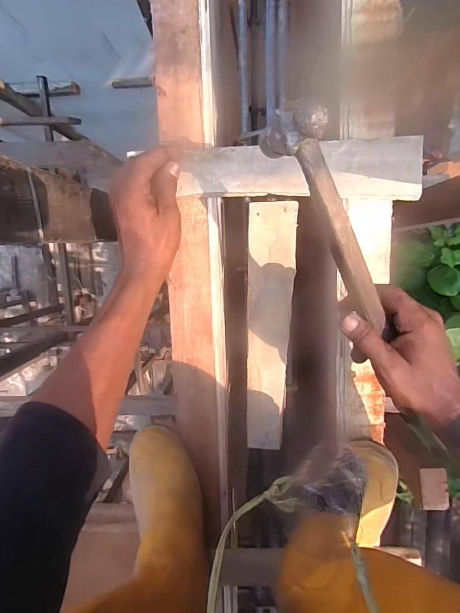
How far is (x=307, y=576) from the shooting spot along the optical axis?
38.6 centimetres

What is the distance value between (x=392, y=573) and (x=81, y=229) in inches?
17.72

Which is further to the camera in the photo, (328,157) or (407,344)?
(328,157)

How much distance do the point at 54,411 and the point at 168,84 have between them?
38.6 cm

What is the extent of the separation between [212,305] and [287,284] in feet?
0.344

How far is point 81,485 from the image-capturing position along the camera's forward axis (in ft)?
0.941

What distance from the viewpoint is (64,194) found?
0.382m

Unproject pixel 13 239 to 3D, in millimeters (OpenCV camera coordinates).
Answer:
(-178, -55, 298)

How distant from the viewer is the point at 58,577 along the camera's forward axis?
25.1 centimetres

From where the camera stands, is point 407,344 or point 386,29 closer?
point 407,344

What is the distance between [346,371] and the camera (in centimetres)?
47.8

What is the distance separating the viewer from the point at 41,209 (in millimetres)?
336

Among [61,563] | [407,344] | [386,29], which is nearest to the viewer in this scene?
[61,563]

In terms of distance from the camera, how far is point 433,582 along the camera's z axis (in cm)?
28.4

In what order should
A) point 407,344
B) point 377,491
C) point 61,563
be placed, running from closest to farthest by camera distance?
point 61,563
point 407,344
point 377,491

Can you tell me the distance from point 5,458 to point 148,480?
9.73 inches

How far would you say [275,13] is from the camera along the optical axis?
46.7cm

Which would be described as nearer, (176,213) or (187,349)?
(176,213)

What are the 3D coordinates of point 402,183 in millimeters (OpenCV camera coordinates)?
(198, -141, 417)

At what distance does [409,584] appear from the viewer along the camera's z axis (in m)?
0.287

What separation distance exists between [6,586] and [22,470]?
2.60 inches

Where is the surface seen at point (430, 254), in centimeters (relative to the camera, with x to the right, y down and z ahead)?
(72.5, -18.7, 131.1)

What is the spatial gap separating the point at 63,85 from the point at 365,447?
211.4 centimetres
